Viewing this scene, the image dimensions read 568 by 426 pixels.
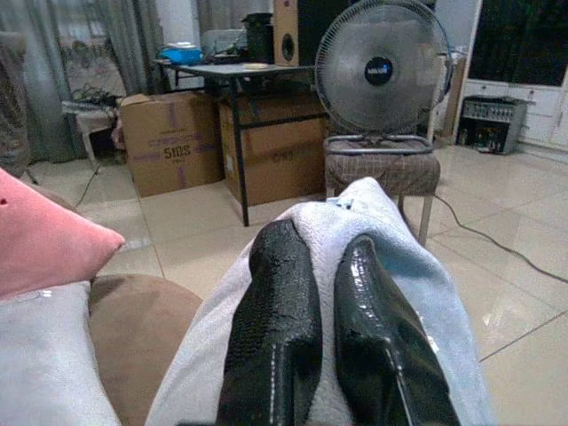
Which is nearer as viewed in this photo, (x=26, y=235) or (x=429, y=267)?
(x=429, y=267)

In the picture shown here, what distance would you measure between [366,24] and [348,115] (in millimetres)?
307

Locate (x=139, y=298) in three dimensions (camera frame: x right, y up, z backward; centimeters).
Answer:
(-28.3, -16.5, -70.0)

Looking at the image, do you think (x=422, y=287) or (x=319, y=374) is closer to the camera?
(x=319, y=374)

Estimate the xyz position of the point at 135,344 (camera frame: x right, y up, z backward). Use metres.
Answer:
(-0.243, -0.212, -0.584)

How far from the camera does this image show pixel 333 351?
6.5 cm

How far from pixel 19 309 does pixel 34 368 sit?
13.7 cm

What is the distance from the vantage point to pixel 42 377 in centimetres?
38.6

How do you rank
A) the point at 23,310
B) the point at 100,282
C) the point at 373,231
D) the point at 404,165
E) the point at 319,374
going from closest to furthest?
1. the point at 319,374
2. the point at 373,231
3. the point at 23,310
4. the point at 100,282
5. the point at 404,165

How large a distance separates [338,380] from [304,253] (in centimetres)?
2.5

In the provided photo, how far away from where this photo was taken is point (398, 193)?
4.209 ft

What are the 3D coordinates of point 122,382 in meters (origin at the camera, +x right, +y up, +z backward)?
(-0.233, -0.241, -0.516)

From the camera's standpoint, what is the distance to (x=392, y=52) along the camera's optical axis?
4.035 feet

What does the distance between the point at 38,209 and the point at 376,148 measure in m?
1.046

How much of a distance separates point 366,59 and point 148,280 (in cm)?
98.8

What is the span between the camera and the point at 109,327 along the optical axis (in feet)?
2.030

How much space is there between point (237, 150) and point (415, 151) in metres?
0.721

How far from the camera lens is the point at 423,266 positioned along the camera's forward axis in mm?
113

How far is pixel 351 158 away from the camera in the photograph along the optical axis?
4.192 feet

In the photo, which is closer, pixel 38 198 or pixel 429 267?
pixel 429 267

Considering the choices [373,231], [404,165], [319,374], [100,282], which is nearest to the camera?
[319,374]

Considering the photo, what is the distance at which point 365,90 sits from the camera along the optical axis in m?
1.265

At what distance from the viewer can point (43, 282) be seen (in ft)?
1.843
